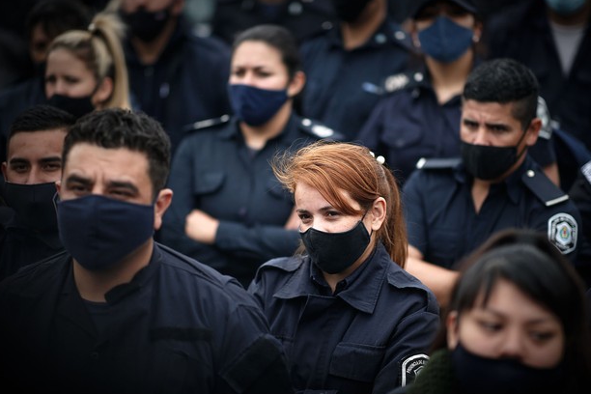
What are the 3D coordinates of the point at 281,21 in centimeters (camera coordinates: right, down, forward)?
(-14, -172, 866)

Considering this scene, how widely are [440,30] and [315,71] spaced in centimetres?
138

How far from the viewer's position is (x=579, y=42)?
7.42 metres

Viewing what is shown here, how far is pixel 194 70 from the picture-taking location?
7686mm

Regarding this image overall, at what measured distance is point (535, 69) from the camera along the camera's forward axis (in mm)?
7448

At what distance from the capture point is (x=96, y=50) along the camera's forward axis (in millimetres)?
6563

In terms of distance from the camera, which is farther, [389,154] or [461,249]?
[389,154]

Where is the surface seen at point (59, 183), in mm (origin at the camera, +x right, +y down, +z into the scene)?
(-1105, -61, 4153)

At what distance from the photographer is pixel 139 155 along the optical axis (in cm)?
391

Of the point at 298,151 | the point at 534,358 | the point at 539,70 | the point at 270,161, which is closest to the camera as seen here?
the point at 534,358

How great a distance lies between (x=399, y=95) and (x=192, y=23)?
3839mm

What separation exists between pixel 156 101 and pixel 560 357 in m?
5.15

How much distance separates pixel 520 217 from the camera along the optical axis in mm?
5499

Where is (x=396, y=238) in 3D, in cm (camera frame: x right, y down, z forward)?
(55, 22, 478)

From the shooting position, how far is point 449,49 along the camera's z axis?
668 cm

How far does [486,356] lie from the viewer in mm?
3169

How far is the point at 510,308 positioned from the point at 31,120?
9.98 feet

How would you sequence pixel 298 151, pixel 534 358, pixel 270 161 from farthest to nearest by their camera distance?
pixel 270 161
pixel 298 151
pixel 534 358

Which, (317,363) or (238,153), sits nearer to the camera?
(317,363)

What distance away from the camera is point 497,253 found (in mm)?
3297

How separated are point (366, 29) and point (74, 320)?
181 inches

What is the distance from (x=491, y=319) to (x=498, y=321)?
0.03 m

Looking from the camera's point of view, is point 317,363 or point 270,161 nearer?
point 317,363
